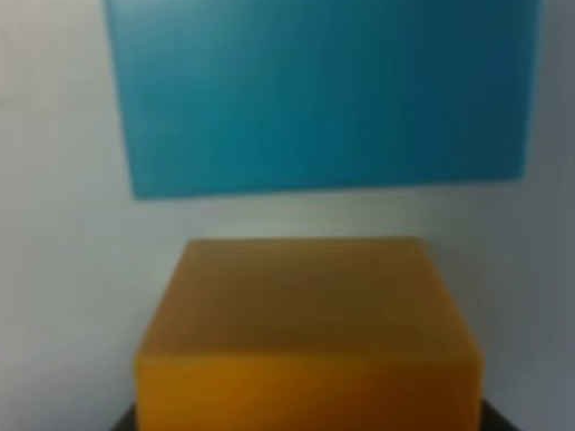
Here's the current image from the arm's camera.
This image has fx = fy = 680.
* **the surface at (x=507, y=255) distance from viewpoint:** 11.4 cm
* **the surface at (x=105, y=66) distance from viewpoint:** 10.0 cm
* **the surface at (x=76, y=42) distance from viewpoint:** 9.8 cm
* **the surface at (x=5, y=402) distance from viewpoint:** 12.0 cm
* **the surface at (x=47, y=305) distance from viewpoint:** 11.4 cm
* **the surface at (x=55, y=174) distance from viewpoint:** 10.5 cm
